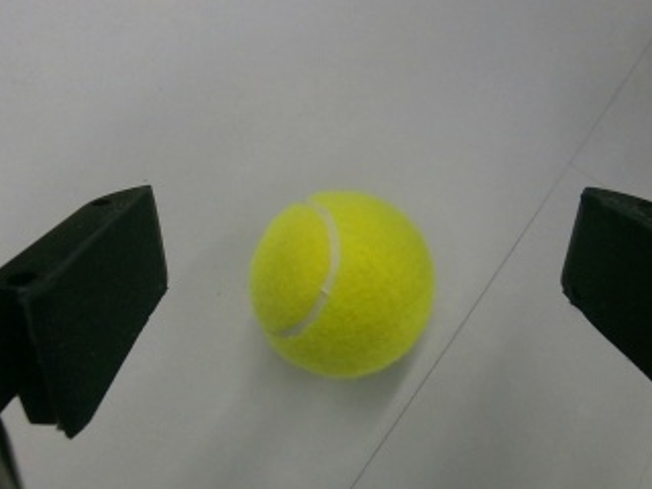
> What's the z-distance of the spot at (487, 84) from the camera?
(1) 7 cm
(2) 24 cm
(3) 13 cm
2
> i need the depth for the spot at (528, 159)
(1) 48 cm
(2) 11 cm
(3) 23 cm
3
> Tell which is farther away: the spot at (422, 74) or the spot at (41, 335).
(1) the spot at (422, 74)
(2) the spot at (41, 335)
1
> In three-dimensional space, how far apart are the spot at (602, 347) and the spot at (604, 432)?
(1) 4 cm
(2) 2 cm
1
